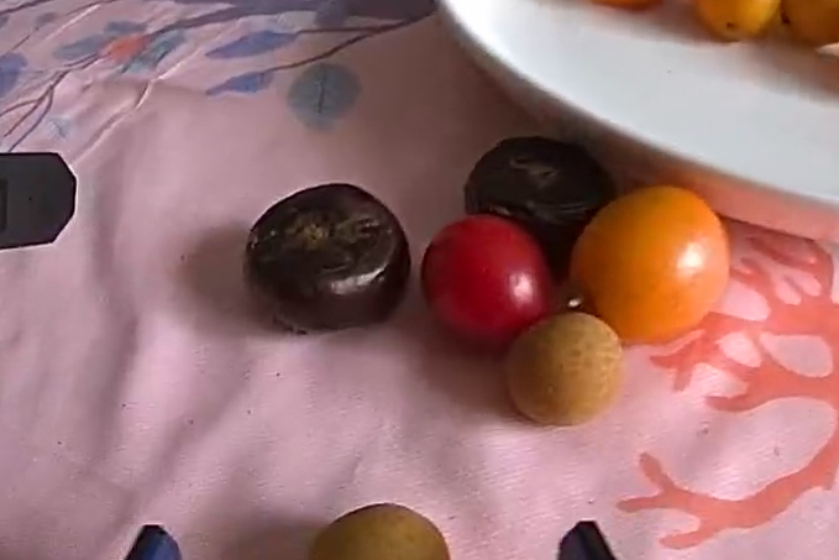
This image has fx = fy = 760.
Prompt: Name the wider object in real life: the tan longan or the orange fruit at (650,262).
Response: orange fruit

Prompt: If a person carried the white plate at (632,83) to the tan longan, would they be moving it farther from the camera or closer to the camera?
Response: closer

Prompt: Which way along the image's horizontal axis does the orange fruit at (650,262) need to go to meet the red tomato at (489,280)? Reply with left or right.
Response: left

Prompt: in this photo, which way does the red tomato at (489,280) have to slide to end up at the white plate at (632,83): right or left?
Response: right

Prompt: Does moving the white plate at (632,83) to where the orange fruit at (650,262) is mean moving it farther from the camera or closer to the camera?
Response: closer

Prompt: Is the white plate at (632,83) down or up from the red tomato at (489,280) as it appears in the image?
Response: up

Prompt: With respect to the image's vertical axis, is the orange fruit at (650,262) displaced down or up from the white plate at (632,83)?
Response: down

